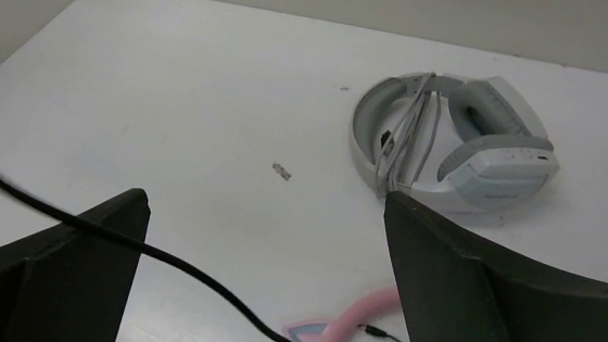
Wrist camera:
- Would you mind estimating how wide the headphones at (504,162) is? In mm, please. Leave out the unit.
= 209
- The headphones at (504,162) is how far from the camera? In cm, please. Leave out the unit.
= 41.2
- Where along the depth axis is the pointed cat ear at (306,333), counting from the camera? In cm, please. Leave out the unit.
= 39.4
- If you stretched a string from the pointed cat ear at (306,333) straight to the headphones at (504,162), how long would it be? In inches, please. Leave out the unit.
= 9.9
